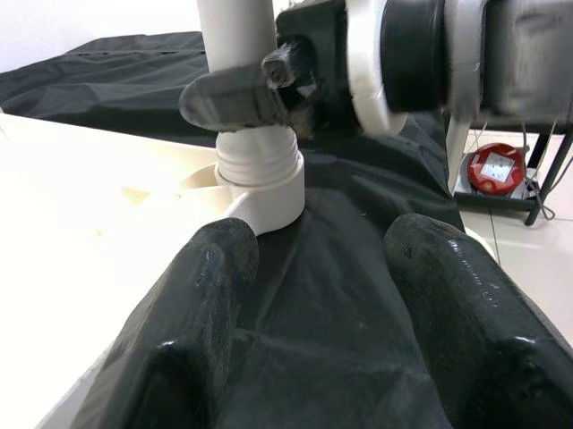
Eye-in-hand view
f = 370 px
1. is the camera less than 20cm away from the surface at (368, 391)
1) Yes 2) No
1
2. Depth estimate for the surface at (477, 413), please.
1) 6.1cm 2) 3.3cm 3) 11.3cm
1
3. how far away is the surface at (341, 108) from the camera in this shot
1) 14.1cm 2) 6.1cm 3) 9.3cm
1
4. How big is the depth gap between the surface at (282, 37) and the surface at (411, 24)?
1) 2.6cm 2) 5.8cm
1
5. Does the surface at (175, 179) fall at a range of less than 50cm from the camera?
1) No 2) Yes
2
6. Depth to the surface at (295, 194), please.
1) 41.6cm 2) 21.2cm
2
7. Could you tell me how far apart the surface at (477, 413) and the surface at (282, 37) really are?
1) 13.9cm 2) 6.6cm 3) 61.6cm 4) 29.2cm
1
